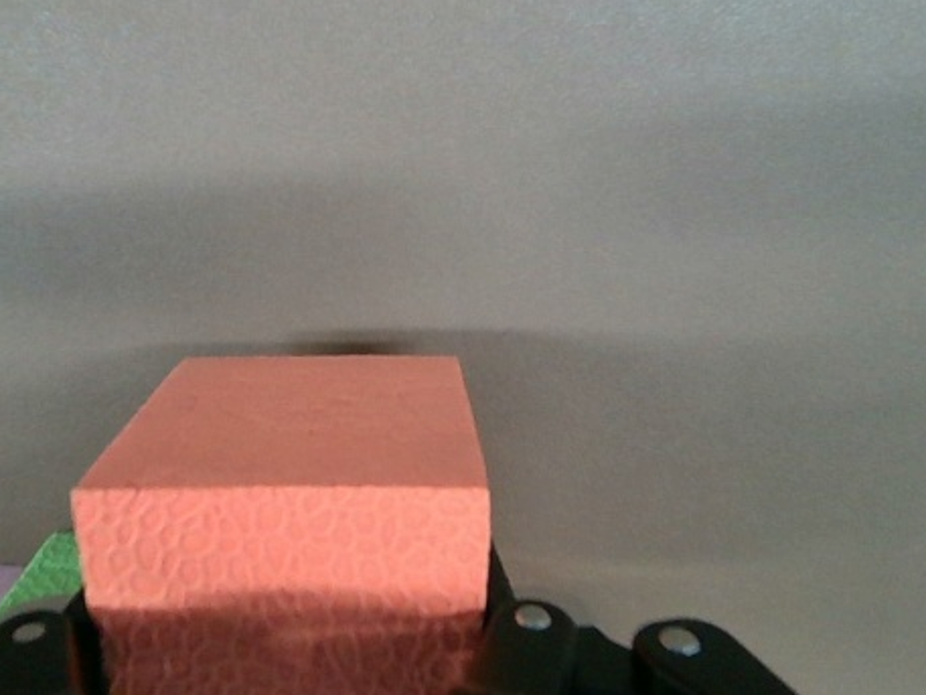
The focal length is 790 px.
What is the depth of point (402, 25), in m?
0.184
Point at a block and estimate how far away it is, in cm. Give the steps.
Location: (282, 523)
Endpoints: (80, 547), (487, 547)
Apparent size = 487 − 80 = 407 px
Physical size ≈ 5.6 cm
Distance = focal length × physical size / apparent size = 790 × 5.6 / 407 = 10.9 cm
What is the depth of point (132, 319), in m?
0.205
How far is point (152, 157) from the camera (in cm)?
19.5
